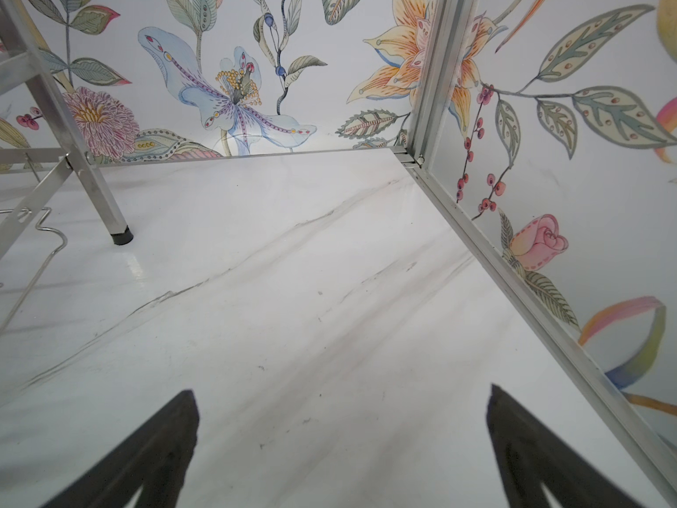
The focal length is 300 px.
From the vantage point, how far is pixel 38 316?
22.6 centimetres

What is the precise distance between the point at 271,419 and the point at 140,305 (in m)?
0.139

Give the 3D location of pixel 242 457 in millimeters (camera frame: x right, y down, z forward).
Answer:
(-56, 109, 177)

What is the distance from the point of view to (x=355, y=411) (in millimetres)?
197

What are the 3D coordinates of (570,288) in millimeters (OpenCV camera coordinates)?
(230, 31, 294)

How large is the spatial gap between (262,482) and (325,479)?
1.35 inches

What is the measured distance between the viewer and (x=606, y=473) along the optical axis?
0.183 meters

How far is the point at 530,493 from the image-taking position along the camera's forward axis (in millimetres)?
81

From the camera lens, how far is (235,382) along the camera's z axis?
20.5 centimetres

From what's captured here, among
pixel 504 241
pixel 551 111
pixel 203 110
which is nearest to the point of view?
pixel 551 111

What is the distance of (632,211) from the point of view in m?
0.235

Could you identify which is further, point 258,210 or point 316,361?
point 258,210

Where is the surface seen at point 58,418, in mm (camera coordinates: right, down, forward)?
(-168, 92, 183)

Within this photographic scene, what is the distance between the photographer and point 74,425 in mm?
181

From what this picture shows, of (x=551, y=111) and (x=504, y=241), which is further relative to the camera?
(x=504, y=241)

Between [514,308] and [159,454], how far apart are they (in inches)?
10.61

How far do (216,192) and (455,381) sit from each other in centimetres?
30.6

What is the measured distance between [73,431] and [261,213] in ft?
0.711

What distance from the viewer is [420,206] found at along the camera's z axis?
1.160 ft

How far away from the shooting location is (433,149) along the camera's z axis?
48.0cm

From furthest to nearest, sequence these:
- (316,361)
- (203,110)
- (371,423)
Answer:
(203,110), (316,361), (371,423)

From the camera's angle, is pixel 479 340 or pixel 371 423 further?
pixel 479 340

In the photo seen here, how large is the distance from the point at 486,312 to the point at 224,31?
42.7cm
